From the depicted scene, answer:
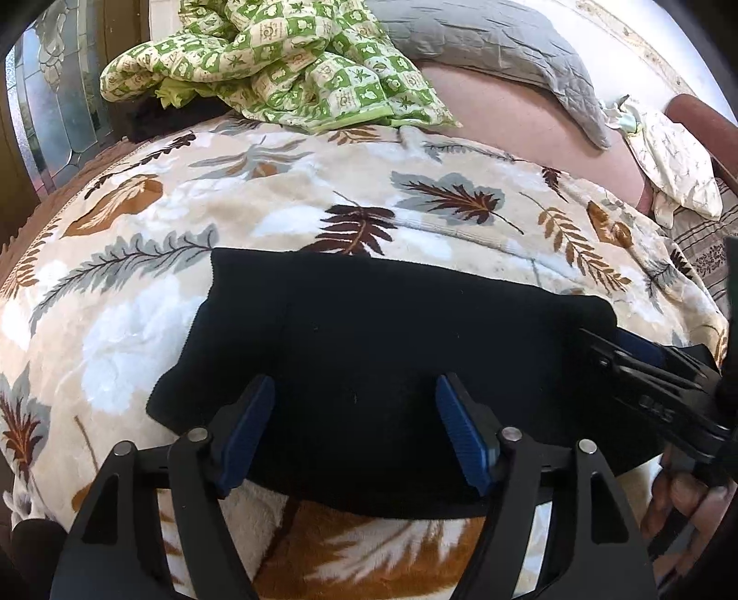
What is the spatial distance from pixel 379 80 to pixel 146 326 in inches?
18.15

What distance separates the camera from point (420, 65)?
40.5 centimetres

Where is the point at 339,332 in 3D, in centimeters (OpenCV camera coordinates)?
(-0.7, 1.5, 14.0)

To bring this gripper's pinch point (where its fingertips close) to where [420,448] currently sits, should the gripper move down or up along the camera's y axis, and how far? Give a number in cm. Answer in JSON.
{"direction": "down", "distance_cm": 3.0}

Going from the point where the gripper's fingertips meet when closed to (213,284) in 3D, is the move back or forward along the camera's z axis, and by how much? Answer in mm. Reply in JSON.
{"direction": "forward", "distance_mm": 22}

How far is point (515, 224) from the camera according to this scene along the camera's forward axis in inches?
10.78

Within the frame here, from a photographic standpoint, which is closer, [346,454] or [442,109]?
[346,454]

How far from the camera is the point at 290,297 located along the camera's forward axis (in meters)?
0.15

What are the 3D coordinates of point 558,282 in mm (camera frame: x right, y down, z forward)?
(194, -19, 221)

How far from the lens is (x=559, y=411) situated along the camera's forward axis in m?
0.12

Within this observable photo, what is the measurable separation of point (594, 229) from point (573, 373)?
1.085 feet

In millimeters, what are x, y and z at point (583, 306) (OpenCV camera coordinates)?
(172, 3, 162)

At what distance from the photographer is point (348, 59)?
33.2 centimetres

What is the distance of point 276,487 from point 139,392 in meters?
0.10

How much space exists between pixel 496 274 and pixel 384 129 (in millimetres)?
307

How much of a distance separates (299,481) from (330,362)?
5.8 centimetres

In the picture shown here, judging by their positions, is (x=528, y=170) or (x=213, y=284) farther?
(x=528, y=170)

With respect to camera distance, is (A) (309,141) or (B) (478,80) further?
(B) (478,80)

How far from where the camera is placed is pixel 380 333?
141 millimetres

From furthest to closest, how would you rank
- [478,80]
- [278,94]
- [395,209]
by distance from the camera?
1. [478,80]
2. [278,94]
3. [395,209]

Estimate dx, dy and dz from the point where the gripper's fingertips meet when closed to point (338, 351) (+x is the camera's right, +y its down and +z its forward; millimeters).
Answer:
(-7, -11, 4)

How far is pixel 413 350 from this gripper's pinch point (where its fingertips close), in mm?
32

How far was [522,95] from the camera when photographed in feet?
1.26

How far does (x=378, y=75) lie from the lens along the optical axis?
350mm

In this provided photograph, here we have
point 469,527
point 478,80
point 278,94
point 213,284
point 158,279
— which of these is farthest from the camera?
point 478,80

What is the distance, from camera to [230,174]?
276mm
